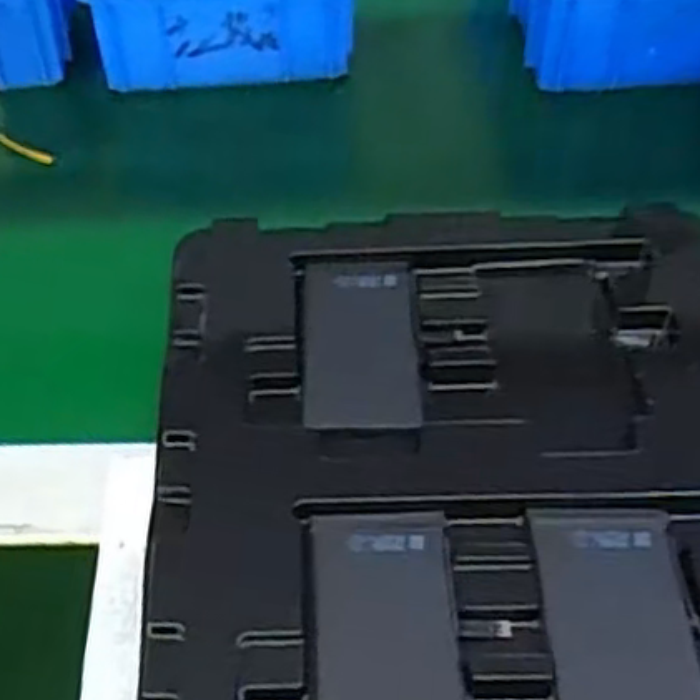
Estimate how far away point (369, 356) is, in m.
0.416
